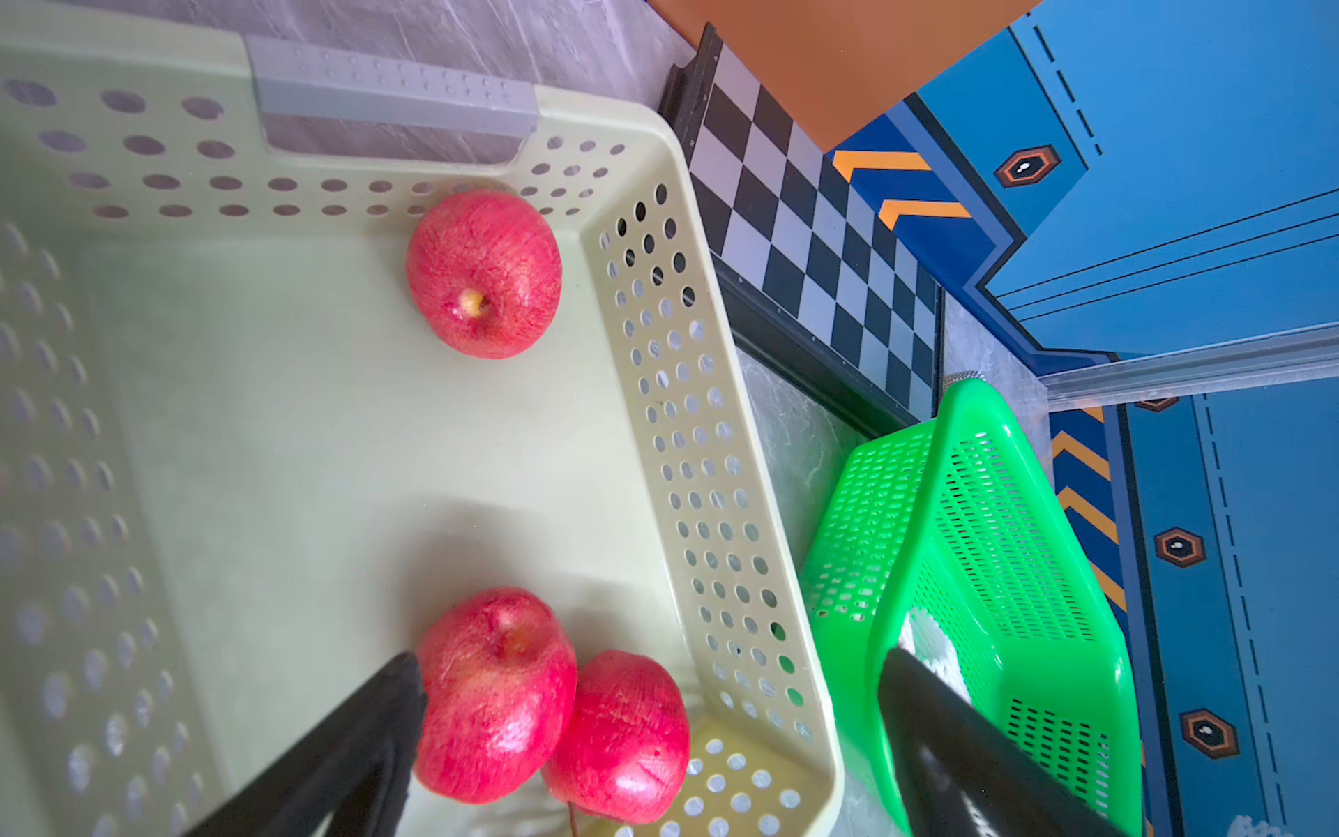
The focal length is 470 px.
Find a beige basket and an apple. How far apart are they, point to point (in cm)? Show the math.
Beige basket: pixel (272, 475), depth ≈ 17.1 cm
Apple: pixel (481, 266), depth ≈ 17.3 cm
Gap across the image ≈ 10.4 cm
Depth gap = 17.3 - 17.1 = 0.2 cm
Distance = √(gap across the image² + depth gap²) = √(10.4² + 0.2²) = 10.4 cm
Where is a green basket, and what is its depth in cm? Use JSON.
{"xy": [1039, 667], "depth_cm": 44.9}
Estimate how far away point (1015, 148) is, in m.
0.408
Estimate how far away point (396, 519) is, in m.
0.191
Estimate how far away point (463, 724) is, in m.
0.146
